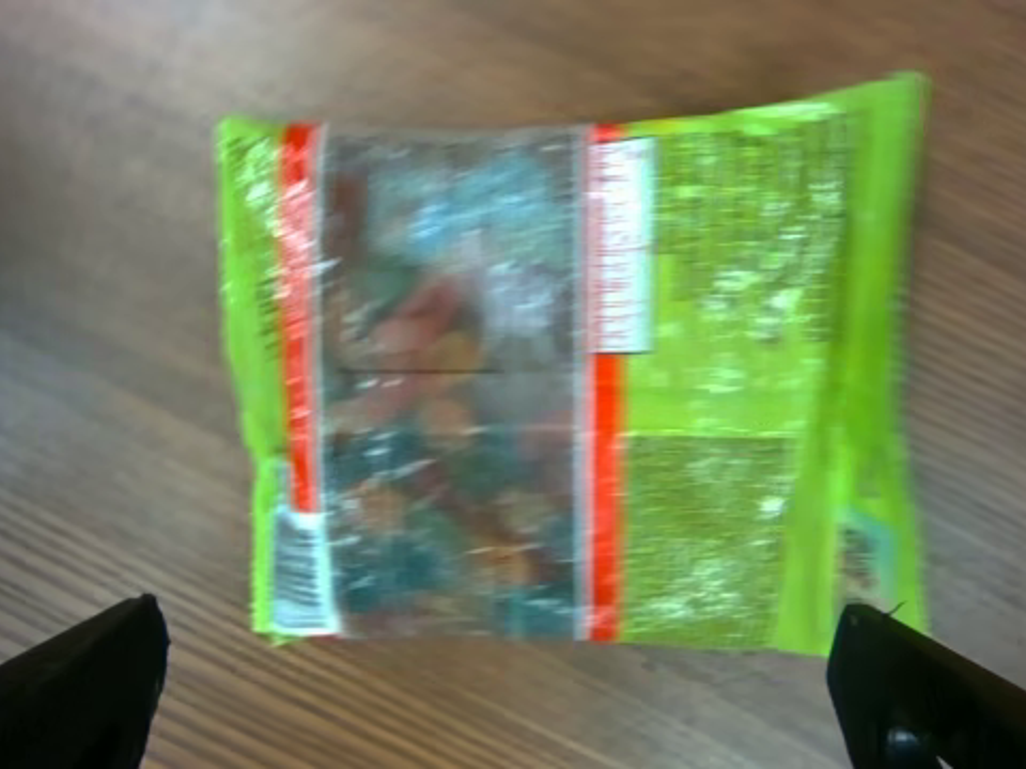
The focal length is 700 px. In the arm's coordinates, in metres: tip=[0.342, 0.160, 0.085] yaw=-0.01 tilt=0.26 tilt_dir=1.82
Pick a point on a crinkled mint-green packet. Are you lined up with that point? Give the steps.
Crinkled mint-green packet: at (563, 317)
Where the gripper would land: (519, 473)
Gap right in the picture ≈ 0.010 m
Gap up in the picture ≈ 0.038 m
Picture right, in the arm's axes = (cos(yaw), sin(yaw)) = (cos(-0.01), sin(-0.01)) = (1.000, -0.010)
Picture up, in the arm's axes = (-sin(yaw), cos(yaw)) = (0.010, 1.000)
Move = gap right × picture right + gap up × picture up = 0.010 × (1.000, -0.010) + 0.038 × (0.010, 1.000) = (0.010, 0.038) m
Target = tip + move = (0.342, 0.160) + (0.010, 0.038) = (0.352, 0.198) m
Distance to move = √(0.010² + 0.038²) = 0.039 m
Lined up (within 0.02 m)? 0.039 ≥ 0.02, so no
